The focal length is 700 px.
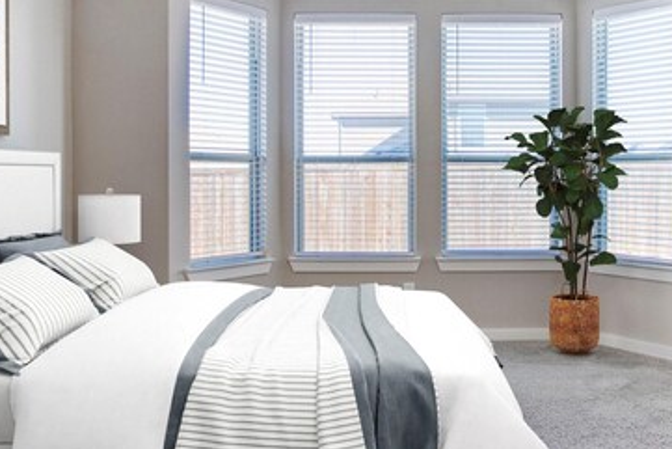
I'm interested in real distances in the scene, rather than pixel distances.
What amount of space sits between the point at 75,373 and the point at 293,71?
3.25 m

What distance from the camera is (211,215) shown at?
185 inches

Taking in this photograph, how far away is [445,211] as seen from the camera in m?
5.05

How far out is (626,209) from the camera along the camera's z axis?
464cm

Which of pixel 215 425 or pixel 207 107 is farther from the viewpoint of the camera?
pixel 207 107

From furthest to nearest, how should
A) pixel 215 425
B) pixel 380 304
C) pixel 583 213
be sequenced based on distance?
pixel 583 213 > pixel 380 304 > pixel 215 425

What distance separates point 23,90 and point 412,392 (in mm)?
2884

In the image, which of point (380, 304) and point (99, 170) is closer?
point (380, 304)

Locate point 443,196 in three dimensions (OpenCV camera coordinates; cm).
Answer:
(79, -21, 504)

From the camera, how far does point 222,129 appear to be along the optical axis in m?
4.73

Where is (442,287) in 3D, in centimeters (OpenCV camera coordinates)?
(78, 46, 505)

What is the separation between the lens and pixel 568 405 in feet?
11.8

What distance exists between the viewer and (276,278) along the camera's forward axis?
5.13 metres

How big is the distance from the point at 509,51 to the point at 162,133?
97.2 inches

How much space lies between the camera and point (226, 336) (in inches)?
98.3

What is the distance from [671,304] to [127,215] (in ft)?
11.1

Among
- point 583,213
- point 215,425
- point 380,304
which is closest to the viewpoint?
point 215,425

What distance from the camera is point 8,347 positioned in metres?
2.37

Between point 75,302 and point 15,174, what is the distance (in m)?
1.11

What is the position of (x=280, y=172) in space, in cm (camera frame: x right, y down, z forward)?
(-39, -38, 511)

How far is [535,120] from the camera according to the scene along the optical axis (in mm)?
4942

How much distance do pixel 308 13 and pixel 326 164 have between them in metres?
1.09
